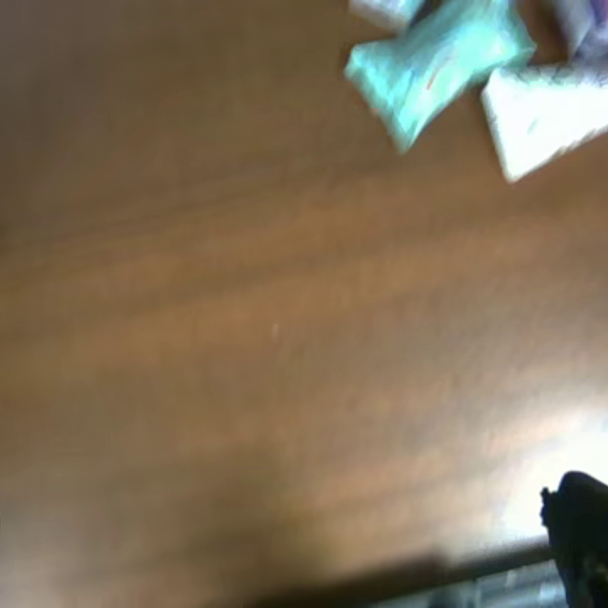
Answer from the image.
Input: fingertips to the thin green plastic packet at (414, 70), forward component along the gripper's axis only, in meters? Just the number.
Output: 0.387
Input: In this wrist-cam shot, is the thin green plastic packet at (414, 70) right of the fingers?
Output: Yes.
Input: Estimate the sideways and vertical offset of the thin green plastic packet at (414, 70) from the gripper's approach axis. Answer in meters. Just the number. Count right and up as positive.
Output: (0.112, 0.059)
